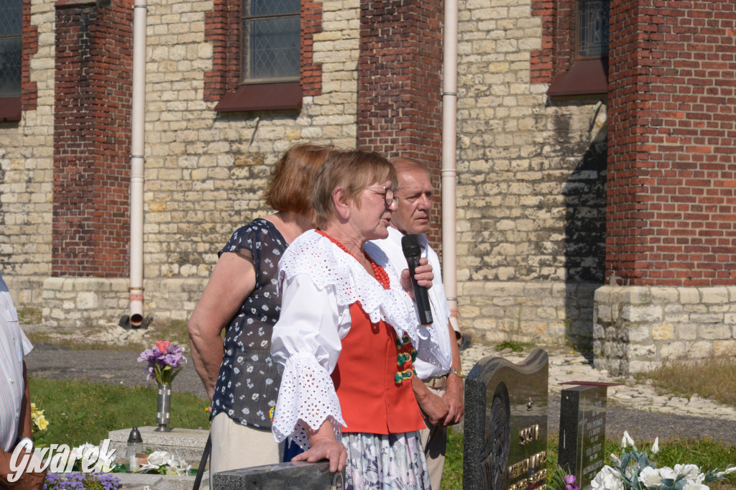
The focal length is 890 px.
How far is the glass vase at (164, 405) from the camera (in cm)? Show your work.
Edge pixels: (163, 384), (163, 431)
Physical size ≈ 34.6 cm
Size in pixels = 431 - 384 = 47 px
Depth = focal length * physical size / size in pixels = 890 * 34.6 / 47 = 655.2 cm
